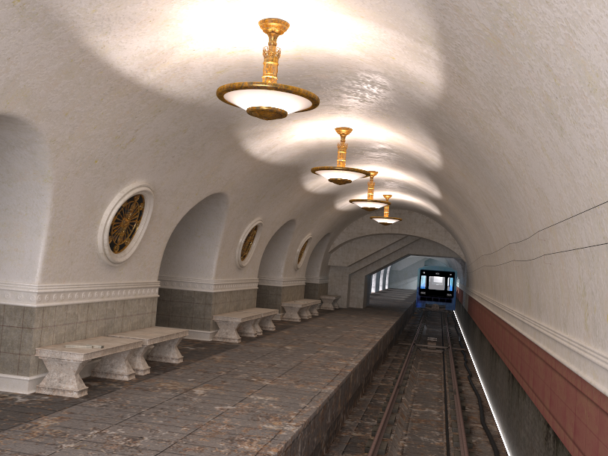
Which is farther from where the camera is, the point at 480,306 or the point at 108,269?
the point at 480,306

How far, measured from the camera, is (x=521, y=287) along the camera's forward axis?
8.94 metres

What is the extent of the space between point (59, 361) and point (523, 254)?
18.6 ft

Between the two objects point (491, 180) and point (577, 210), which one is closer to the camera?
point (577, 210)

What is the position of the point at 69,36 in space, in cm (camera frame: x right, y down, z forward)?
(-203, -167, 574)

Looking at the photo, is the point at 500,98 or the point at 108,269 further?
the point at 108,269

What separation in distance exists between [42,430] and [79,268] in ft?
8.94

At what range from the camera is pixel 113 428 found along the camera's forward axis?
6.27 meters

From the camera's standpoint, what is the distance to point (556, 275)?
20.3ft

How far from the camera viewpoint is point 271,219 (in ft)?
52.3

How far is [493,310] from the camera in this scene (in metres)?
13.5

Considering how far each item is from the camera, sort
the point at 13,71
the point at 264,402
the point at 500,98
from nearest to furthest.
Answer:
1. the point at 500,98
2. the point at 13,71
3. the point at 264,402

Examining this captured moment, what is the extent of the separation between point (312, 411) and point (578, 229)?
395 cm

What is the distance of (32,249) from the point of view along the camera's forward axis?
7560 millimetres

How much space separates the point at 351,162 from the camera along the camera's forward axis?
1456cm

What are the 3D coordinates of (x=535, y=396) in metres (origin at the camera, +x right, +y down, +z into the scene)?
(2.61, 1.91, 7.48)

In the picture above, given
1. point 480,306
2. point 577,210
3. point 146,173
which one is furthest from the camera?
point 480,306

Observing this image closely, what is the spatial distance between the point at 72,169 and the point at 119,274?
2348 mm

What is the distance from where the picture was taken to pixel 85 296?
28.1 ft

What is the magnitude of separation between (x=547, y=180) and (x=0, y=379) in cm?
621

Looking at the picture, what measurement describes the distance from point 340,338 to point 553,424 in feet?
30.9

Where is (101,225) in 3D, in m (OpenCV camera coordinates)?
(-2.62, -0.03, 8.58)

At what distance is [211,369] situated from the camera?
1001 cm
